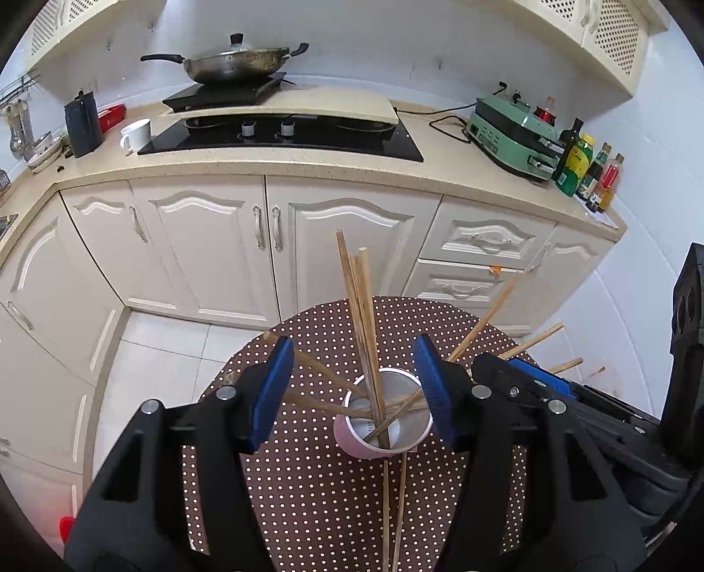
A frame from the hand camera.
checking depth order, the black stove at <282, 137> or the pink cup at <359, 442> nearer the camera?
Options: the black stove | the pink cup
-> the pink cup
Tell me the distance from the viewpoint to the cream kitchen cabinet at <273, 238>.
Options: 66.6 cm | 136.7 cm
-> 66.6 cm
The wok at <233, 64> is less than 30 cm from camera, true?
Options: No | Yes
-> No
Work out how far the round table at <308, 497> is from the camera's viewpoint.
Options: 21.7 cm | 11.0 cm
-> 21.7 cm
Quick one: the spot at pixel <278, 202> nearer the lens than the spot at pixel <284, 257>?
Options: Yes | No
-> Yes
